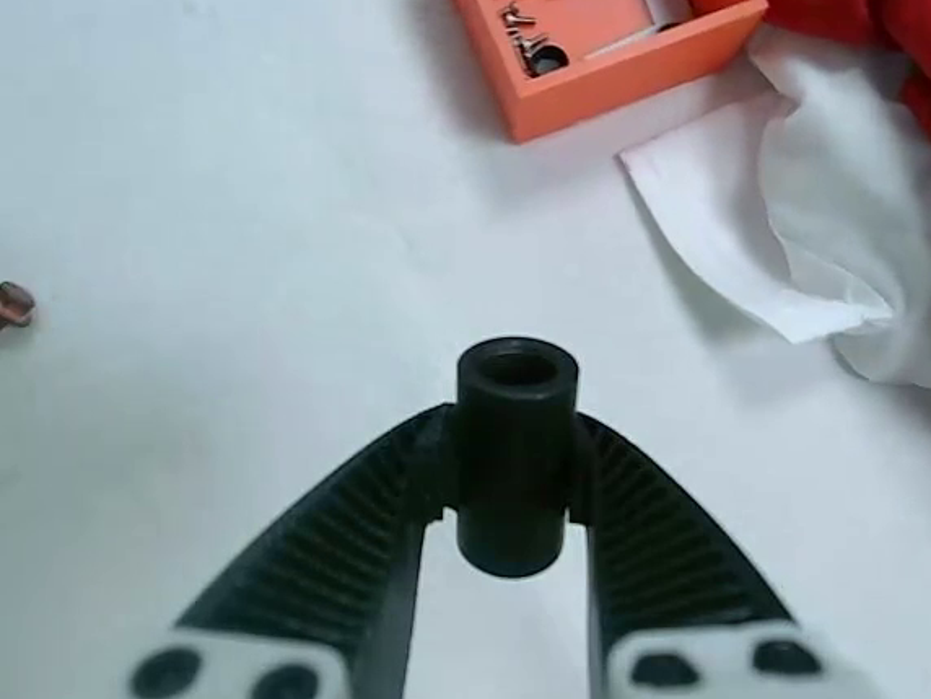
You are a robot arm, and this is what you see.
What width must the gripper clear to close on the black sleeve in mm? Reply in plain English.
The span of the black sleeve from edge to edge is 21 millimeters.

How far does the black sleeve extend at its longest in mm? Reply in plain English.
Based on the photo, the length of the black sleeve is estimated at 46 millimeters.

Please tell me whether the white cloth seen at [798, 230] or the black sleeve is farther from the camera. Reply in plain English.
In this photo, of the white cloth seen at [798, 230] and the black sleeve, the more distant one is the white cloth.

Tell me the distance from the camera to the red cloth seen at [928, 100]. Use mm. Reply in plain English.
Relative to the camera, the red cloth seen at [928, 100] sits at a depth of 250 millimeters.

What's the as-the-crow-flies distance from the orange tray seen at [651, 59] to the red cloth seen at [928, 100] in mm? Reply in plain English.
The orange tray and the red cloth seen at [928, 100] are 96 millimeters apart.

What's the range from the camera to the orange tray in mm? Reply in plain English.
From the look of it, the orange tray is 273 millimeters from the camera.

